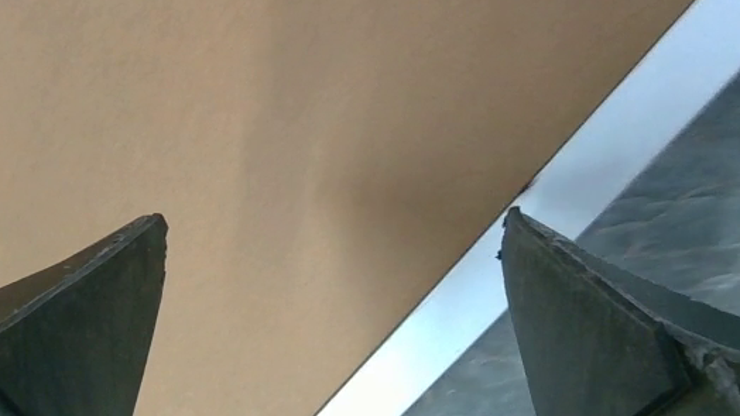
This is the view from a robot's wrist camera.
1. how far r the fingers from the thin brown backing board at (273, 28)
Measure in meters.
0.080 m
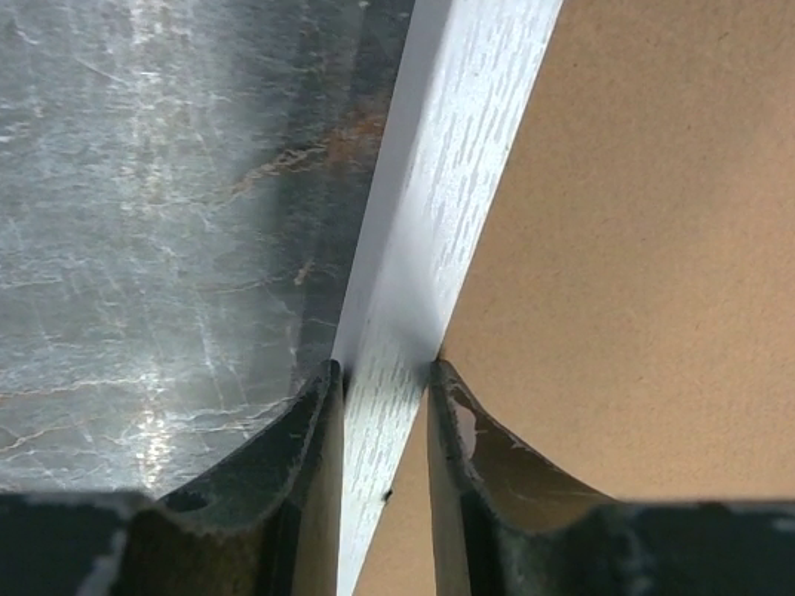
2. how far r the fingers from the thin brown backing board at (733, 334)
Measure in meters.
0.093 m
